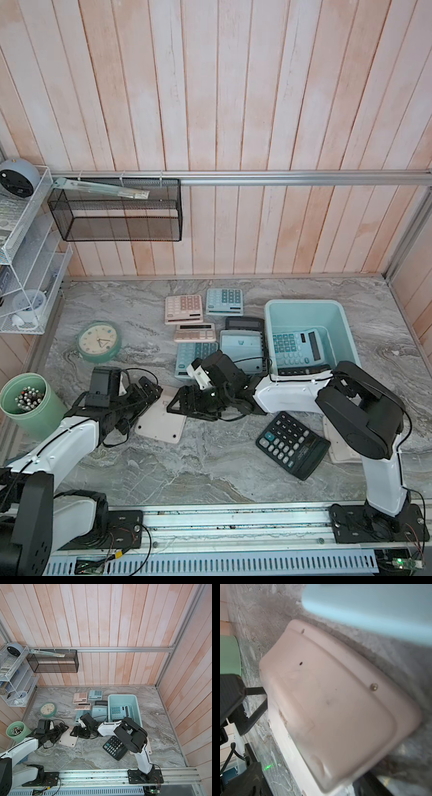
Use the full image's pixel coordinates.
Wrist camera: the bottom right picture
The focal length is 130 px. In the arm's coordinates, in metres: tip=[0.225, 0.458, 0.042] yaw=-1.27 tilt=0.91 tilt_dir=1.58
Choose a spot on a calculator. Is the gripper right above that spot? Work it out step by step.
Calculator: at (330, 702)
Going straight down, the gripper lands at: (333, 753)
Error right in the picture ≈ 0.013 m, ignoring height (the point only appears left of the landing spot because of the viewpoint)
Error up in the picture ≈ 0.050 m
Picture right, in the arm's axes = (cos(yaw), sin(yaw)) = (cos(-1.27), sin(-1.27)) = (0.296, -0.955)
Picture up, in the arm's axes = (-sin(yaw), cos(yaw)) = (0.955, 0.296)
Move = error right × picture right + error up × picture up = 0.013 × (0.296, -0.955) + 0.050 × (0.955, 0.296) = (0.052, 0.002) m
New position = tip + move = (0.225, 0.458) + (0.052, 0.002) = (0.277, 0.460) m
Distance to move = √(0.052² + 0.002²) = 0.052 m
Lined up (within 0.02 m)? 0.052 ≥ 0.02, so no
